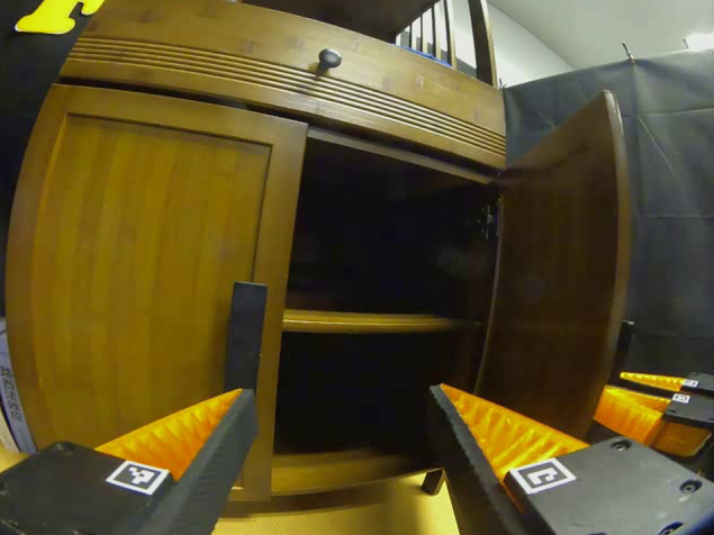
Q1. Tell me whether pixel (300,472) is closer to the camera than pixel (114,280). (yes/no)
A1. No

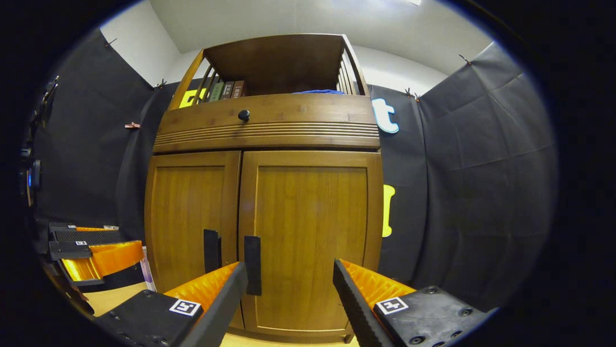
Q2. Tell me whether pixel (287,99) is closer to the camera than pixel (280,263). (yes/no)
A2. No

